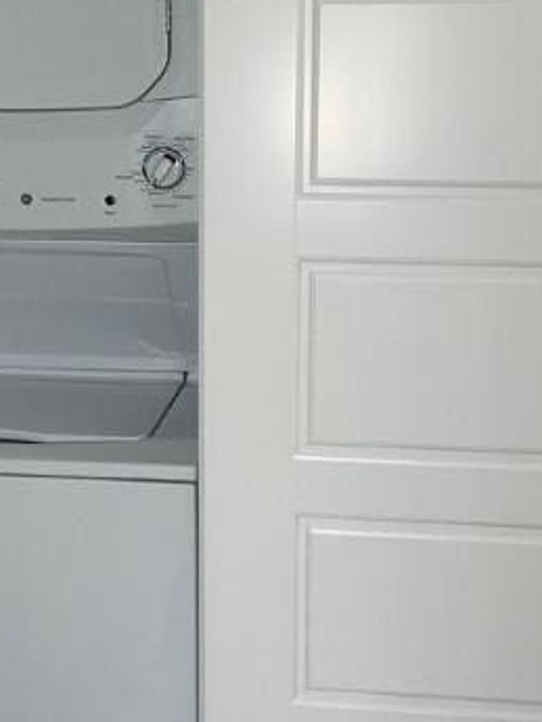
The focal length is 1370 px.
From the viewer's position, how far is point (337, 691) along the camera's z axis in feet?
6.33

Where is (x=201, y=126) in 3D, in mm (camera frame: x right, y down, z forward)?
(-88, -299, 1725)

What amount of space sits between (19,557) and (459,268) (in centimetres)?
78

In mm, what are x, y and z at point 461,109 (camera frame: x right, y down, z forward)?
(238, -314, 1694)

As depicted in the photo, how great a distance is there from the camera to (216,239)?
1.76m

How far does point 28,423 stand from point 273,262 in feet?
1.79

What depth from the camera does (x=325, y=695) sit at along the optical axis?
193 cm

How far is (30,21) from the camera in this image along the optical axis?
77.4 inches

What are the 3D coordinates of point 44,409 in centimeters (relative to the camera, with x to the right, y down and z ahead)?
(-36, 8, 216)

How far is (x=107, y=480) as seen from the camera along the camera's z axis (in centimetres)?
198

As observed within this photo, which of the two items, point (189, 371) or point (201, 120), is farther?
point (189, 371)

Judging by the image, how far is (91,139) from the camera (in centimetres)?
203

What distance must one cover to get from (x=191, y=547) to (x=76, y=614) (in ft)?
0.68

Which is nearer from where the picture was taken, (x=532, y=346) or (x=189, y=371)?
(x=532, y=346)

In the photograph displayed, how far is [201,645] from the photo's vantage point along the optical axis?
2.02 metres

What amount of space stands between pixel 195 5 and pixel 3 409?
701 millimetres

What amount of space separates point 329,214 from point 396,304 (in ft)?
0.48

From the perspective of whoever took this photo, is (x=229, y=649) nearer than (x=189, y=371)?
Yes

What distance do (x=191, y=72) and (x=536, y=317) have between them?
63 centimetres

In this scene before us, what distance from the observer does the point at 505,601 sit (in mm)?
1858

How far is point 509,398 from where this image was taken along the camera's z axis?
1.78m
